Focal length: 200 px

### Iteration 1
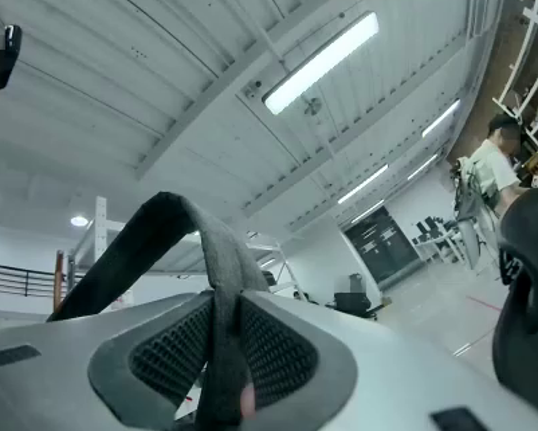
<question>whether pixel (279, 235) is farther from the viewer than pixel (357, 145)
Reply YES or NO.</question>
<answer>YES.</answer>
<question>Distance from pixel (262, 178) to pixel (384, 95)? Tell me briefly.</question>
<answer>It's about 7 feet.</answer>
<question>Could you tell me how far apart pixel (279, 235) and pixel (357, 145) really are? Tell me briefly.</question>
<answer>Close to 9 feet.</answer>
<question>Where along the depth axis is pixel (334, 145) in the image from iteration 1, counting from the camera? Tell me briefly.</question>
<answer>I'd estimate 10 feet.</answer>
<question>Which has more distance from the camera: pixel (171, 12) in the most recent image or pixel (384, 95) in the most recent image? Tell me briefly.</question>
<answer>Pixel (384, 95) in the most recent image, by depth.</answer>

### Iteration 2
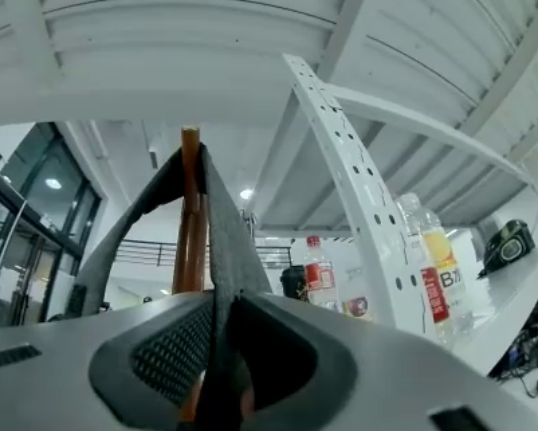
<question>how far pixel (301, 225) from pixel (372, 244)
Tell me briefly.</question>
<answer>Roughly 2 feet.</answer>
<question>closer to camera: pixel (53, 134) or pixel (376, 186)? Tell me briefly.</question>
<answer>Pixel (376, 186) is in front.</answer>
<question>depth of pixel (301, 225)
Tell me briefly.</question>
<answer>Roughly 3 feet from the viewpoint.</answer>
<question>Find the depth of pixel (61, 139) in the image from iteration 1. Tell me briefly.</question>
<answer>It's about 3 feet away.</answer>
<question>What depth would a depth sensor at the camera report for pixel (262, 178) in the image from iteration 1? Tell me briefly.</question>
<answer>Roughly 10 feet from the viewpoint.</answer>
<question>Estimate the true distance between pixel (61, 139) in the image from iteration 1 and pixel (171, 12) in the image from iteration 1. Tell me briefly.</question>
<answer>The distance is about 4 feet.</answer>
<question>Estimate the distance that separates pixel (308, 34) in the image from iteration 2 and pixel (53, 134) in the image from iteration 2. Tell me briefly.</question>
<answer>15 feet</answer>
